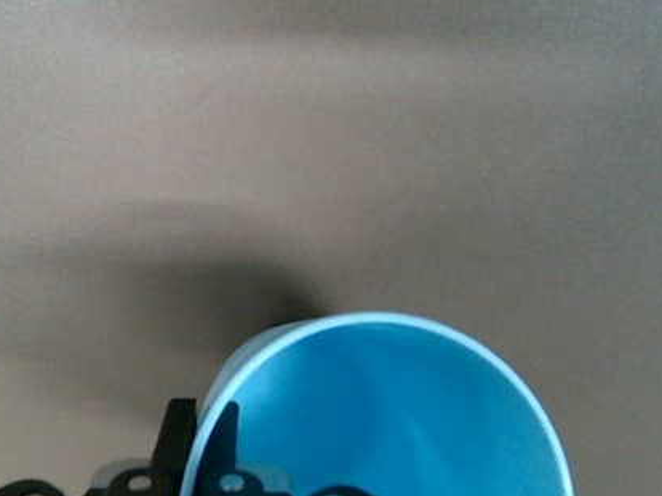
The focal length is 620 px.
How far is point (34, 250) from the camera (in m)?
0.182
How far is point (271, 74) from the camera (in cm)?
15.8
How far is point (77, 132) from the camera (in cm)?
16.6
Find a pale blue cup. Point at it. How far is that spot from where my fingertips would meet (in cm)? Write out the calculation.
Where the fingertips would meet: pixel (201, 459), depth ≈ 16.4 cm
Pale blue cup: pixel (389, 405), depth ≈ 18.4 cm
Forward = object depth - fingertip depth = 18.4 - 16.4 = 2.0 cm
Right of the fingertips ≈ 5.5 cm
Down from the fingertips ≈ -0.8 cm
Straight-line distance = √(forward² + right² + down²) = √(2.0² + 5.5² + (-0.8)²) = 5.9 cm
